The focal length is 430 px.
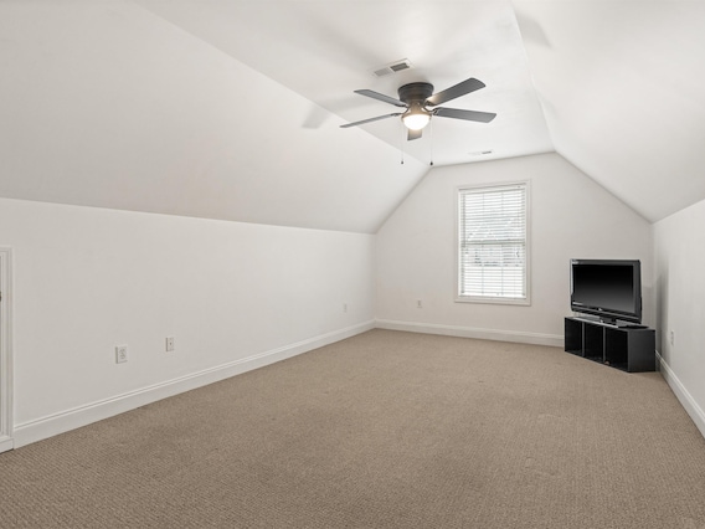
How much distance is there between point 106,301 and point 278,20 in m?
2.37

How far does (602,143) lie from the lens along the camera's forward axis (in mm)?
3603

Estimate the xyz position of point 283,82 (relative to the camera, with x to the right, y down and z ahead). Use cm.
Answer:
(-52, -138, 327)

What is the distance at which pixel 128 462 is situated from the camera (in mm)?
2555

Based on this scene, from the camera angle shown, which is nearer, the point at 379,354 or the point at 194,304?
the point at 194,304

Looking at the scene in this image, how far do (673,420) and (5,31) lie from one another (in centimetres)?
476

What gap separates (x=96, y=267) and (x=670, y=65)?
364 cm

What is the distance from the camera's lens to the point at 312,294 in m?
5.67

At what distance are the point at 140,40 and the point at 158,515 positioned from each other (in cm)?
250

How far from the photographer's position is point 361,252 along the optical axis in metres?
6.78

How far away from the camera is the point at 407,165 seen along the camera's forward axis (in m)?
5.96

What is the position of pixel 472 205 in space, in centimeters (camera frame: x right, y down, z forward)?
(176, -87, 637)

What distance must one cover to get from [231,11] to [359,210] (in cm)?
384

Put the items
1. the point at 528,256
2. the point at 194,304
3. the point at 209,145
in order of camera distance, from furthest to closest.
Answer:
the point at 528,256 → the point at 194,304 → the point at 209,145

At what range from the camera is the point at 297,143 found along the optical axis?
159 inches

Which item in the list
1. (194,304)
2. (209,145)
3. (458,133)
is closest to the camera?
(209,145)

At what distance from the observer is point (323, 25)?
251 cm

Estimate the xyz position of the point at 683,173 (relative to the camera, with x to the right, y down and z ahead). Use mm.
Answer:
(2192, -605, 2889)

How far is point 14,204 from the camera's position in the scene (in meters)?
2.74

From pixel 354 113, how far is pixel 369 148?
0.92m

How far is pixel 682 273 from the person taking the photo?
3.70m

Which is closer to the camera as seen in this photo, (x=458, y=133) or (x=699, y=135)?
(x=699, y=135)

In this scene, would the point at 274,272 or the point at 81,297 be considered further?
the point at 274,272
